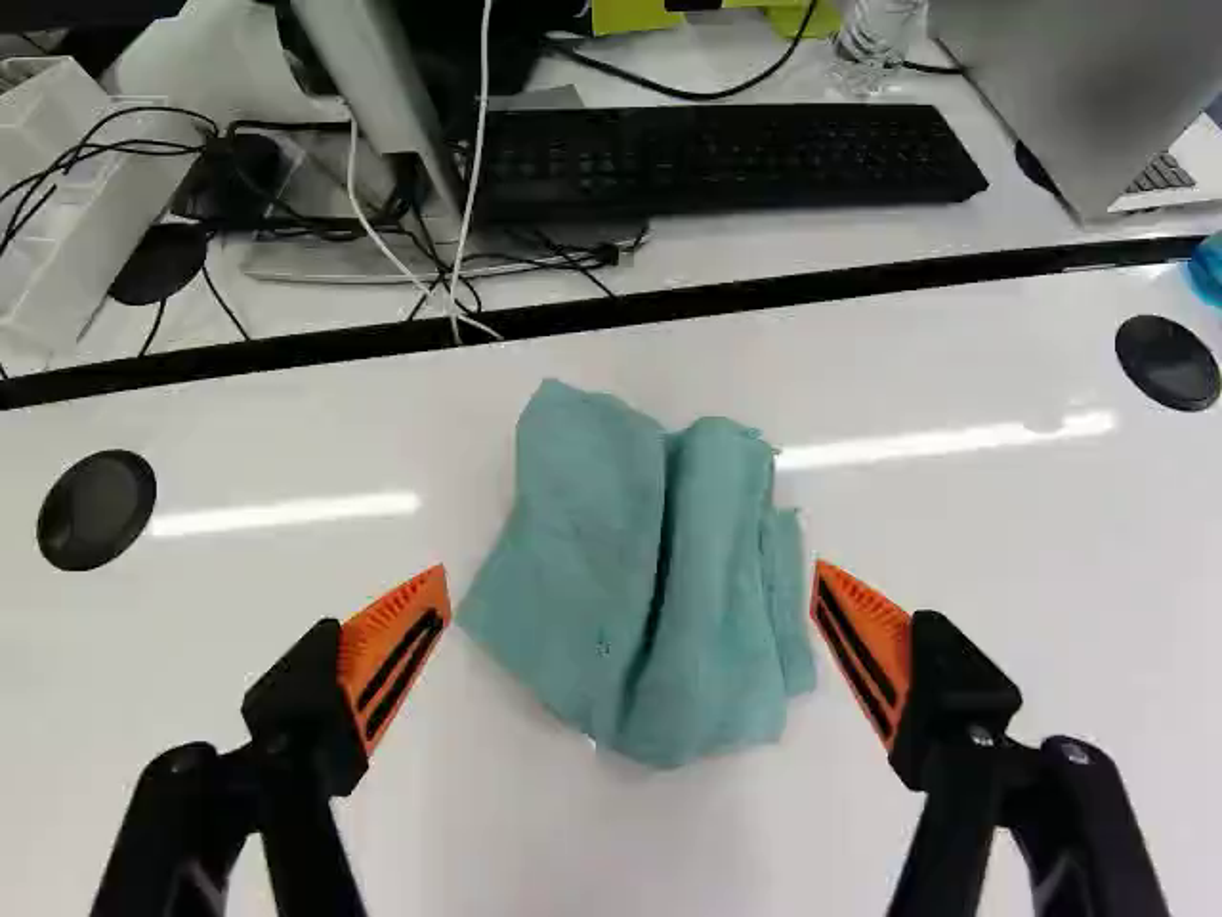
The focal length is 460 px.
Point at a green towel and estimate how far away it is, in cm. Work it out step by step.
Location: (638, 597)
Edge pixels: (605, 746), (708, 420)
Size in pixels = sqrt((708 - 605)^2 + (746 - 420)^2) = 342 px
Actual size: about 20.7 cm
Depth = focal length * actual size / size in pixels = 460 * 20.7 / 342 = 27.8 cm
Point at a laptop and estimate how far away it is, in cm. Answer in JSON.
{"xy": [1104, 85], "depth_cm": 34.3}
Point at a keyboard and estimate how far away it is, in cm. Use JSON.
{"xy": [587, 163], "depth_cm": 37.4}
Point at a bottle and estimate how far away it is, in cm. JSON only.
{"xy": [871, 42], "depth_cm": 43.3}
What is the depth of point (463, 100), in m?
0.396
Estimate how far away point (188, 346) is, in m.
0.352
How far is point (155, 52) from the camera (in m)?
0.378
